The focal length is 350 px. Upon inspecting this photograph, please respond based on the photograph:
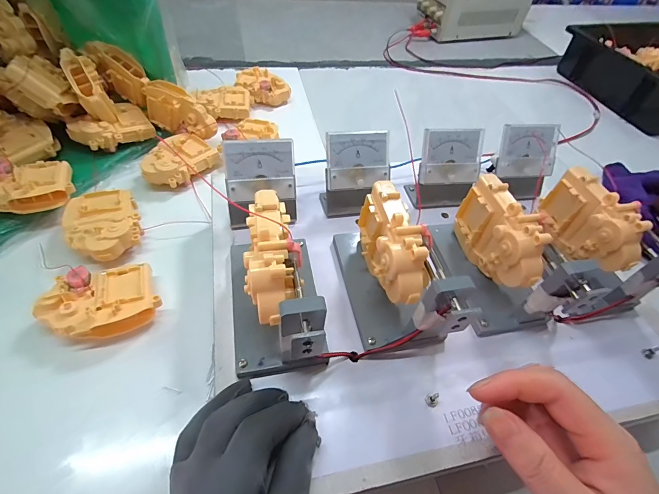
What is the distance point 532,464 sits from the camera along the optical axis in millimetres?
178

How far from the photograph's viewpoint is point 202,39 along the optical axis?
0.770 meters

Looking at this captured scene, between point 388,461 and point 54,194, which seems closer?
point 388,461

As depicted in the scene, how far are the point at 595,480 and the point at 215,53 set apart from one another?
0.862 metres

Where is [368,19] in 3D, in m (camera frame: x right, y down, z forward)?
(0.106, -0.613, 0.949)

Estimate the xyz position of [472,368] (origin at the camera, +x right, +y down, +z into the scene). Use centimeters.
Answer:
(11.3, 9.6, 27.9)

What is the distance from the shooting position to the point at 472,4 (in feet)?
2.758

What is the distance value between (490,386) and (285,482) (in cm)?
12.8

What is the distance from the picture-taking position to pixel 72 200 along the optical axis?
39.7cm

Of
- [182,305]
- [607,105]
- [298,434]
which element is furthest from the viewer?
[607,105]

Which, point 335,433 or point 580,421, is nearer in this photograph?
point 580,421

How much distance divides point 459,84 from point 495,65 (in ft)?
0.585

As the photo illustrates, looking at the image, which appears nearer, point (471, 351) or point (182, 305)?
point (471, 351)

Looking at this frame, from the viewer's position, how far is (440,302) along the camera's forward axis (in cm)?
24.5

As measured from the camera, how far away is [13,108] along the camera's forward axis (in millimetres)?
447

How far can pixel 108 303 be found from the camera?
1.056 ft

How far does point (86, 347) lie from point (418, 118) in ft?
1.992

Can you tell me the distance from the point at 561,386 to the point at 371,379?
12.4cm

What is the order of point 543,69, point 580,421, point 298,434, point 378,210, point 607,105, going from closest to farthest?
1. point 580,421
2. point 298,434
3. point 378,210
4. point 607,105
5. point 543,69

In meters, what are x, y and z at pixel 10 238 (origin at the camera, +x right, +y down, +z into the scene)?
(-0.351, -0.009, 0.387)

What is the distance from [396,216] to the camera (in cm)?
25.9

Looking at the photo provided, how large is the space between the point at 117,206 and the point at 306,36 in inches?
26.44

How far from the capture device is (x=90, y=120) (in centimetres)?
45.8
